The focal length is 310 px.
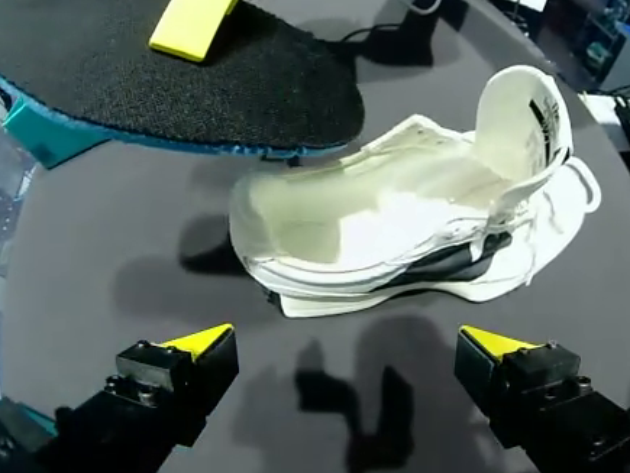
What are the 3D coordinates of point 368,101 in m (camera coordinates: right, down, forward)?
(0.059, -0.156, 0.327)

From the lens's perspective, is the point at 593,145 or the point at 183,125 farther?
the point at 593,145

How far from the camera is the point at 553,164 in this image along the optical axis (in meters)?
0.088

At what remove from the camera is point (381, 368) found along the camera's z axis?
217mm

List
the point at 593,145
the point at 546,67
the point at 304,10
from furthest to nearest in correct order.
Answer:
the point at 304,10 → the point at 546,67 → the point at 593,145

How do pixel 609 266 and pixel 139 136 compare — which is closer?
pixel 139 136

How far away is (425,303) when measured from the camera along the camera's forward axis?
0.759 feet

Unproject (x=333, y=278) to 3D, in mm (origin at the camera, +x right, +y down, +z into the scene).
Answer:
(10, 23, 167)

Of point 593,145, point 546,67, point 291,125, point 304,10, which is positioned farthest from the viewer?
point 304,10

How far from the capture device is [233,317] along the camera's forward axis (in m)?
0.251

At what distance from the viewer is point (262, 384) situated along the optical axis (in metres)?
0.225

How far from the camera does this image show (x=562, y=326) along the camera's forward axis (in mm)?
196

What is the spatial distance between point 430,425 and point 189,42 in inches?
10.60

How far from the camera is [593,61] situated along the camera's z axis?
1.227m

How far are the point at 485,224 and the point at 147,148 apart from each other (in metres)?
0.397

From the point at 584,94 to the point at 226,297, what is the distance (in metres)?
0.997

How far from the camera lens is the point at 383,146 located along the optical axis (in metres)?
0.172

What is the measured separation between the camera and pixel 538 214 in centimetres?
16.8

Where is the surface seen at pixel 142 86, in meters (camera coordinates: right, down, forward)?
(-0.052, -0.042, 0.071)

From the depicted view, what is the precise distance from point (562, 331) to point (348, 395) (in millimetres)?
195

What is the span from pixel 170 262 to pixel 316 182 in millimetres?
179

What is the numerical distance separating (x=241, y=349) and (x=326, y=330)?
0.074m

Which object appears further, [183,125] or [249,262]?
[249,262]
